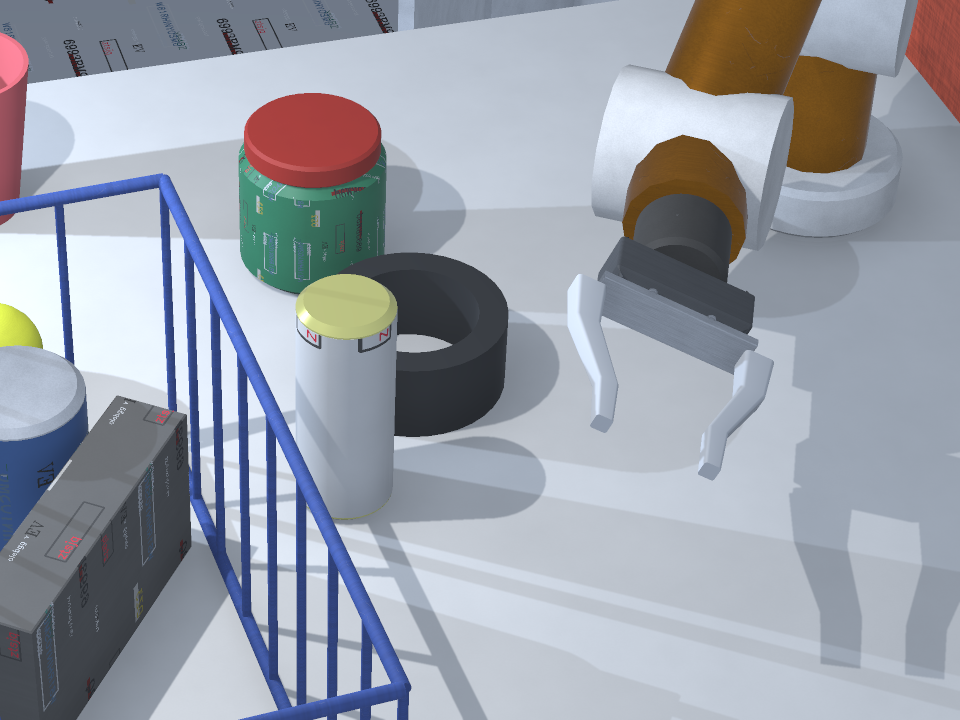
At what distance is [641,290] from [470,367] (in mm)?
155

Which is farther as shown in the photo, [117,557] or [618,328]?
[618,328]

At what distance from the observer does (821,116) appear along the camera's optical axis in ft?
5.510

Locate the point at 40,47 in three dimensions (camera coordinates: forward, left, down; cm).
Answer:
(307.4, 49.1, -34.9)

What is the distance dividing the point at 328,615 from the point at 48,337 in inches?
17.01

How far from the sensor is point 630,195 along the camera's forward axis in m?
1.489

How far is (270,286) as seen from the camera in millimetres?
1652

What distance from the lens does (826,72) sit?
1.659m

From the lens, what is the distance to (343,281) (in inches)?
56.70

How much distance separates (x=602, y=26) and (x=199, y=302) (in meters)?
0.408

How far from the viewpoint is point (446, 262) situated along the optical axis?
1.598 m

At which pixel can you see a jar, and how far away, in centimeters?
(310, 189), 159.6 centimeters

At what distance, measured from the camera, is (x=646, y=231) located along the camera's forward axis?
1.455 meters

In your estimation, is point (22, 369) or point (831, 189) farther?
point (831, 189)

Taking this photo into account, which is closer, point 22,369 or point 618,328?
point 22,369

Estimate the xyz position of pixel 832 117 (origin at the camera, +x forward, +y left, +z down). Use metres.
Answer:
(1.679, -0.215, -0.148)

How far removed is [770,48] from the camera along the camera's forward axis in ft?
4.999

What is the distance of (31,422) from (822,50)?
0.548 meters
